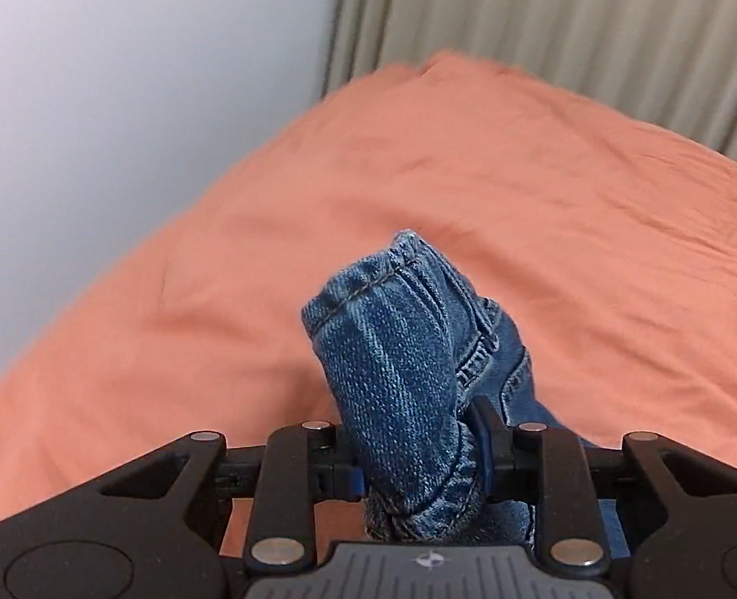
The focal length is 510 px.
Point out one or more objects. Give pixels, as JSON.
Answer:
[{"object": "orange bedsheet", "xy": [665, 263]}, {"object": "bunched jeans", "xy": [407, 365]}]

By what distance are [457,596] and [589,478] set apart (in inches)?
1.50

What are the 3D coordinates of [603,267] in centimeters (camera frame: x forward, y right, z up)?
(50.9, 25.1, 3.4)

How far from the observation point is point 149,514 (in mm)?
68

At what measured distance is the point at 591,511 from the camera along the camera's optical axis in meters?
0.069

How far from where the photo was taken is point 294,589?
0.185 ft

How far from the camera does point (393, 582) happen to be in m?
0.057

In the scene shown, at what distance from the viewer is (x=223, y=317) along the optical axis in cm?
36.2

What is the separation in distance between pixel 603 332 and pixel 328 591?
0.435 metres

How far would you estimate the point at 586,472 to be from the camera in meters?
0.081

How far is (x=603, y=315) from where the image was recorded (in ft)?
1.462

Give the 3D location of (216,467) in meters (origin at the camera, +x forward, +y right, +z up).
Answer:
(0.091, -0.029, -0.032)

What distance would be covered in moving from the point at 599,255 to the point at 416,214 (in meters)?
0.218

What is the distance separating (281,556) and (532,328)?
39.0cm

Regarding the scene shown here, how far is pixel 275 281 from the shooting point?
39.2 cm

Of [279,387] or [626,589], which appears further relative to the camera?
[279,387]

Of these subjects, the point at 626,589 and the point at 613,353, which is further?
the point at 613,353

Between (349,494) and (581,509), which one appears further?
(349,494)
